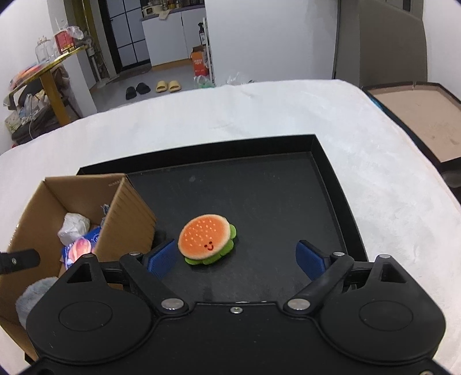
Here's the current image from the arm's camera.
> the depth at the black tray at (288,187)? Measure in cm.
Around 28.2 cm
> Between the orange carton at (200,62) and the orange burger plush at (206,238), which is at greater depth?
The orange carton
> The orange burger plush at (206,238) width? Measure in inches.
Around 2.4 in
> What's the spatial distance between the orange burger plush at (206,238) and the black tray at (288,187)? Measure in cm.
Around 13.3 cm
